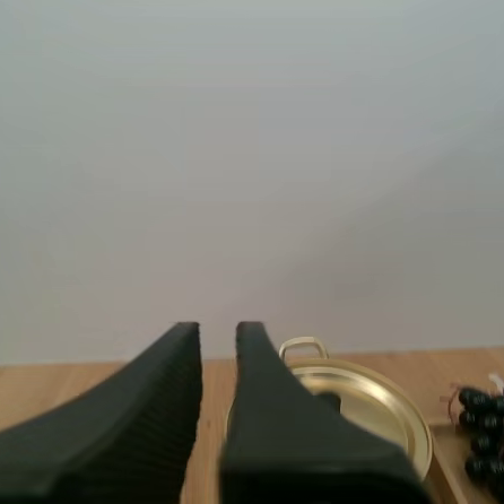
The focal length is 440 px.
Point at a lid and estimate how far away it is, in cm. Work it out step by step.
Pixel: (373, 401)
Opposite edges: (292, 340), (431, 448)
Size in pixels = √((431 - 292)² + (448 - 340)²) = 176 px
Actual size ≈ 16.2 cm
Depth = focal length × actual size / size in pixels = 440 × 16.2 / 176 = 40.5 cm
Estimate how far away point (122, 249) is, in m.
0.518
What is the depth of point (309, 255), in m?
0.532
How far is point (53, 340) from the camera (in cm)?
55.8
